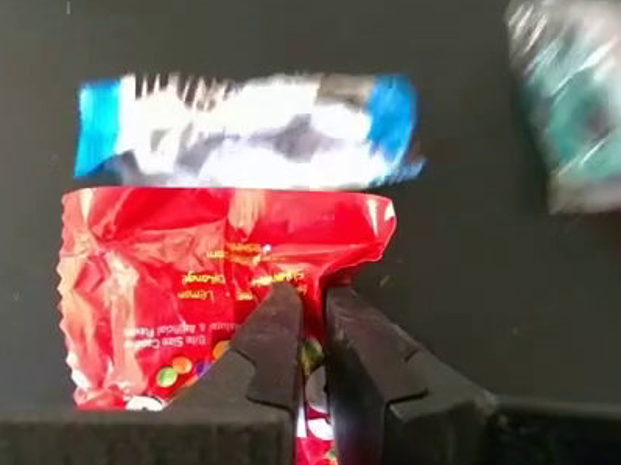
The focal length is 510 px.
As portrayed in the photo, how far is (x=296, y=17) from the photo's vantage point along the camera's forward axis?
0.152 metres

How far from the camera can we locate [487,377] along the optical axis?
0.140 metres

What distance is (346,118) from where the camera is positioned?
126mm

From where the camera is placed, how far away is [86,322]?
10.5cm

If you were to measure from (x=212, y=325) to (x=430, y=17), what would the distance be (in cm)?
11.6

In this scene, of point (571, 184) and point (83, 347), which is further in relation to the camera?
point (571, 184)

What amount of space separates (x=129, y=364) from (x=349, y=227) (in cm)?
5.4

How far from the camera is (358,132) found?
0.417 feet

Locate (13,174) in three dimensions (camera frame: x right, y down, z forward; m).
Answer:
(-0.084, -0.016, 0.135)

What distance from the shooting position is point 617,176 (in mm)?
137

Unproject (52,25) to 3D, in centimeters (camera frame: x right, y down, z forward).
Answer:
(-7.8, -6.2, 14.3)

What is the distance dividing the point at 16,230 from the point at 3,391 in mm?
43

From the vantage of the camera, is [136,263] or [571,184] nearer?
[136,263]

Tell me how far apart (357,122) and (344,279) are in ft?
0.144

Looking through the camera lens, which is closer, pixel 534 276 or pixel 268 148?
pixel 268 148

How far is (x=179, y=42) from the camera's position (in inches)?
5.78

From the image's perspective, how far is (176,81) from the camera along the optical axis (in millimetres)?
144

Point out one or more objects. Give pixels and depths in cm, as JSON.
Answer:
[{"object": "blue-and-white bar", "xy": [246, 129], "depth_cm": 12.3}, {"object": "red candy packet", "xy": [206, 290], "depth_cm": 10.4}]
